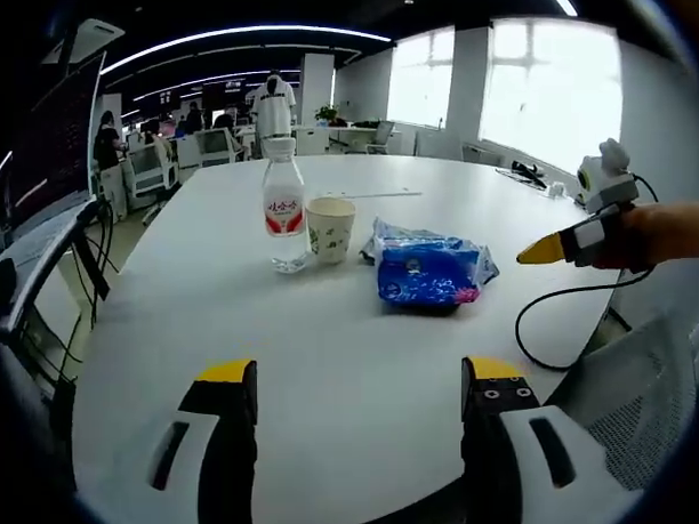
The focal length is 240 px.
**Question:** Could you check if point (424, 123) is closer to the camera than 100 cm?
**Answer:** no

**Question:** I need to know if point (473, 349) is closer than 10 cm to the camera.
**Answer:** no

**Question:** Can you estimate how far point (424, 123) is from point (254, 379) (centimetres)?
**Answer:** 428.9 cm

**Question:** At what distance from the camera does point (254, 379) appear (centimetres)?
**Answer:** 9.7 cm

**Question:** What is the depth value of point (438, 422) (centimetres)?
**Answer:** 16.6 cm

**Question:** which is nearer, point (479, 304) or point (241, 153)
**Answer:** point (479, 304)

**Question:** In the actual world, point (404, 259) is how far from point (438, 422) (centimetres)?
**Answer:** 19.0 cm

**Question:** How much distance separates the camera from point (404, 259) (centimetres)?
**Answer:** 28.9 cm

